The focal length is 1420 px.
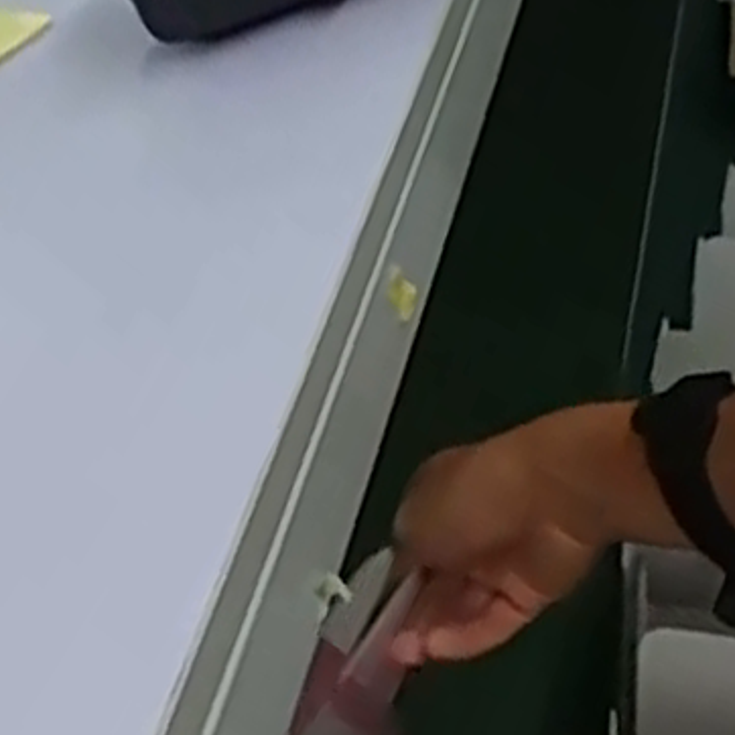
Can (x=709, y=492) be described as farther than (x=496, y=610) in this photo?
No

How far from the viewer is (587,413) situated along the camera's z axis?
1.656 ft

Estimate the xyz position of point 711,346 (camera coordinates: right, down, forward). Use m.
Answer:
(0.170, -0.010, 0.695)

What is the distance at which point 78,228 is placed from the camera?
369mm

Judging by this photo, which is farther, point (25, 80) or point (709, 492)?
point (709, 492)

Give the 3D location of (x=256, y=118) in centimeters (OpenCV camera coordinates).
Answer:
(-3.1, -7.0, 39.8)

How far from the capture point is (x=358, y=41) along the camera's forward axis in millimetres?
411

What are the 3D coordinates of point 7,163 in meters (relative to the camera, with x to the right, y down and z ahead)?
(-0.097, -0.055, 0.387)

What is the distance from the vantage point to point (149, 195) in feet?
1.242

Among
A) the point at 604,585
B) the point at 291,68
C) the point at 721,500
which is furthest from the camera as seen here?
the point at 604,585

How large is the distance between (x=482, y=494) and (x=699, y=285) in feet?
0.685

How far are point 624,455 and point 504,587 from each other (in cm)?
11.0

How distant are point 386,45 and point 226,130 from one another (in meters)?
0.054

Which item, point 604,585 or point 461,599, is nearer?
point 461,599

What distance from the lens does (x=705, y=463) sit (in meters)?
0.459

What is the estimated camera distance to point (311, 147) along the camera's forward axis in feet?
1.268

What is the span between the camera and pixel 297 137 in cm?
39.1

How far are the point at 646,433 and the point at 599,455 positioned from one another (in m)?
0.028

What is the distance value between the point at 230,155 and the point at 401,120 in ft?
0.156

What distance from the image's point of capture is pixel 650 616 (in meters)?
0.595

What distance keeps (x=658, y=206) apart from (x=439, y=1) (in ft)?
2.038

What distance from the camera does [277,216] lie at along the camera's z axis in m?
0.369

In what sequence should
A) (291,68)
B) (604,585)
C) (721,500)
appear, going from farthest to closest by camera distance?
1. (604,585)
2. (721,500)
3. (291,68)
